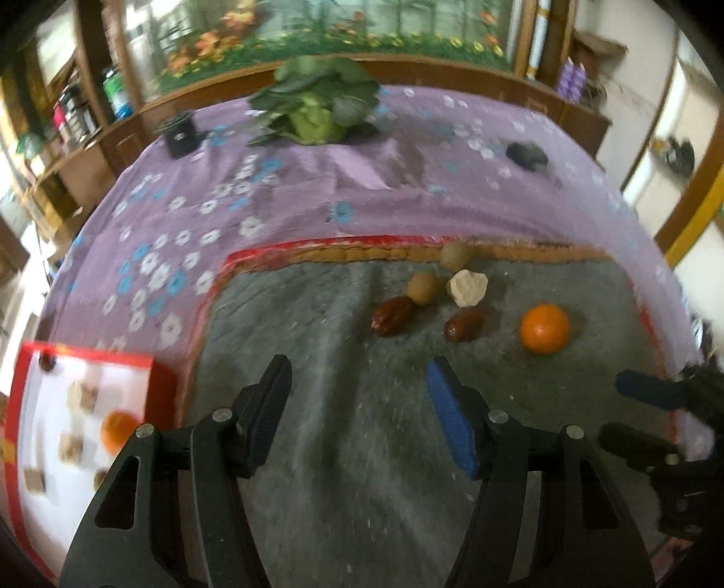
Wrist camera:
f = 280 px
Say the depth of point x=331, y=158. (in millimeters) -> 278
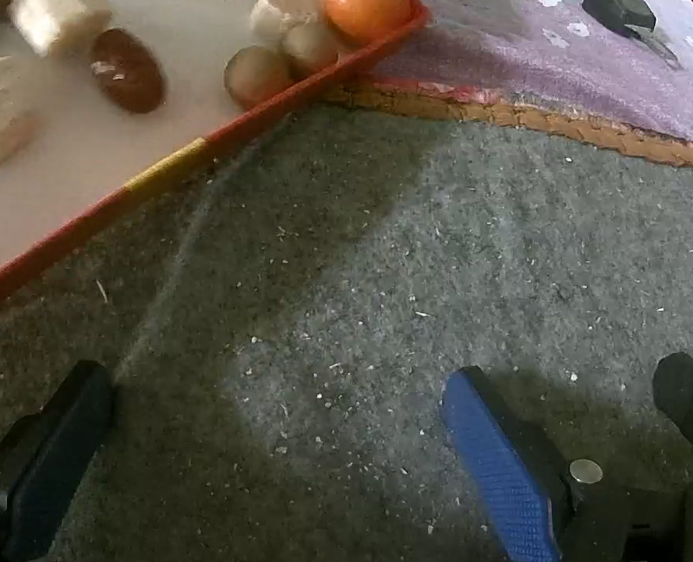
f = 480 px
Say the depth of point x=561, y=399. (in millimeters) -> 124
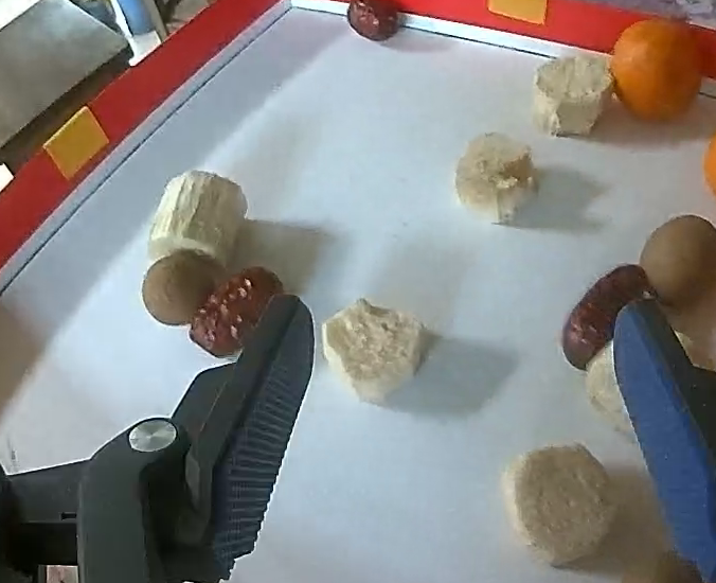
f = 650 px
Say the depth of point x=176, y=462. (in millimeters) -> 81
